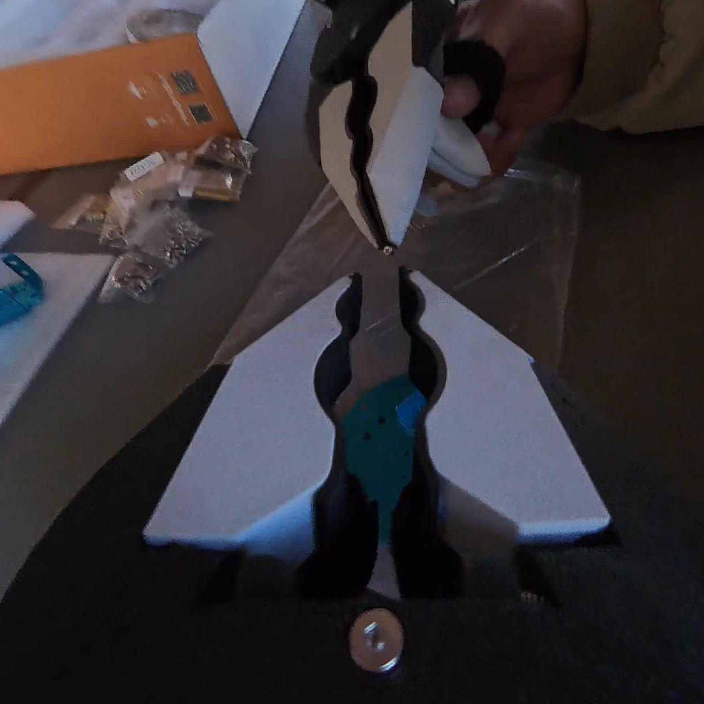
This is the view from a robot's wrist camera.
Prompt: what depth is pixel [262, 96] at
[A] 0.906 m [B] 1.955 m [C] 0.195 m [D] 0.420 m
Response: D

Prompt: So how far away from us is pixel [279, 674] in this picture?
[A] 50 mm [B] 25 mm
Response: A

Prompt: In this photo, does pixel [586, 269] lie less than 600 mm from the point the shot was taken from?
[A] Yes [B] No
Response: A

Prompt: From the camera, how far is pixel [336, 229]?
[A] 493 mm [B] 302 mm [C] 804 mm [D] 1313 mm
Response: B

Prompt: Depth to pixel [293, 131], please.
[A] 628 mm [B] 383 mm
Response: B

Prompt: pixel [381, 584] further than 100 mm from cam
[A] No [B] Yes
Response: B

